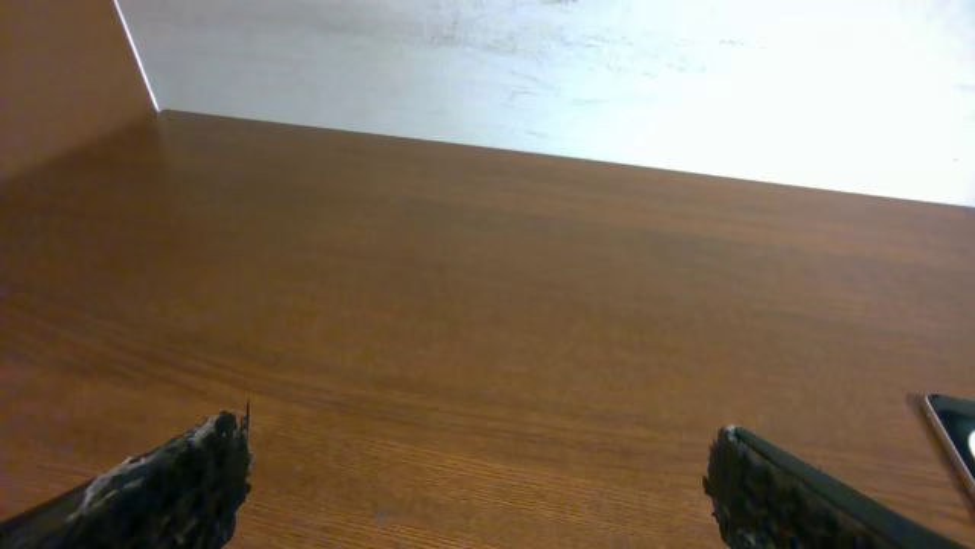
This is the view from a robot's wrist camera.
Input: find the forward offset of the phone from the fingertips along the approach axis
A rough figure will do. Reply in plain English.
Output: Roughly 176 mm.
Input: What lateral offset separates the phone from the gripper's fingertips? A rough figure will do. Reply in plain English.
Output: It's 299 mm right.
